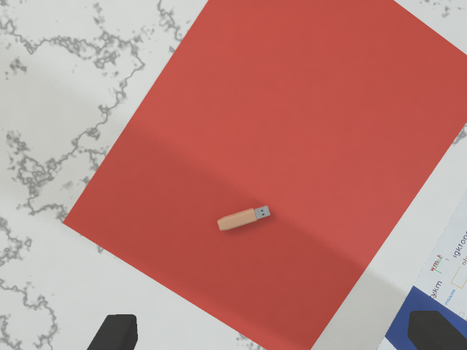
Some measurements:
* **jaw tip to the spot at pixel (x=4, y=238) distance:** 28.3 centimetres
* **fingertips to the plug at pixel (x=242, y=218):** 19.6 centimetres
* **Euclidean distance to the spot at pixel (x=95, y=184) from fingertips:** 23.6 centimetres
* **planar fingertip move to the spot at pixel (x=336, y=5):** right by 7.9 centimetres; up by 13.8 centimetres
* **the spot at pixel (x=336, y=5) depth along approach from fingertips:** 22.9 centimetres
